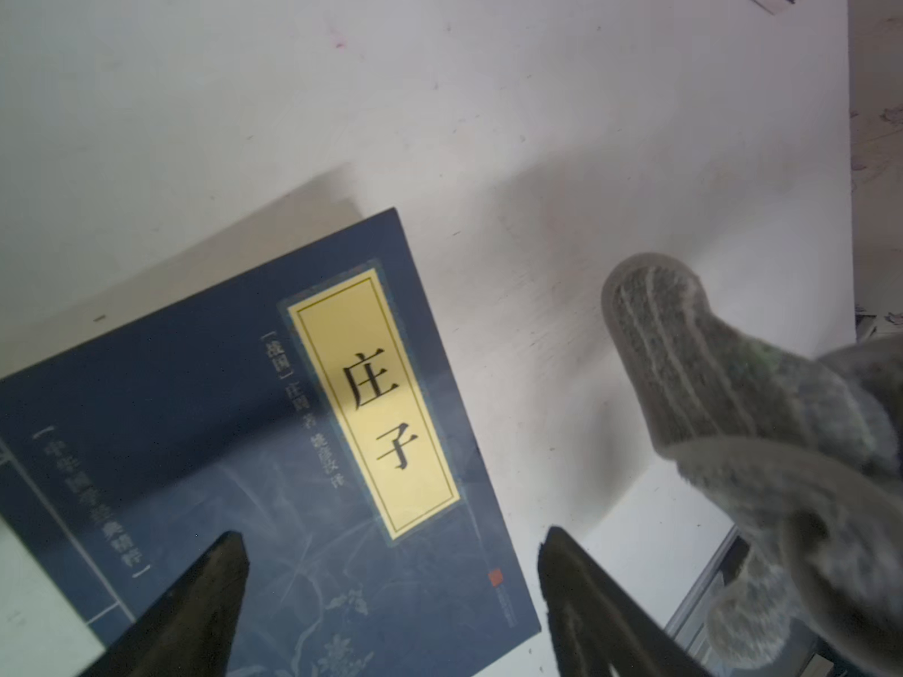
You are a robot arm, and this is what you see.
Operator: depth from camera for the blue cover
Measure in centimetres. Just the number.
Robot: 10.3
Operator: Determine whether the yellow title label is wider than 4 cm. (Y/N)
Robot: N
Operator: The yellow title label — how long is it, in centimetres? Just the number.
Robot: 8.7
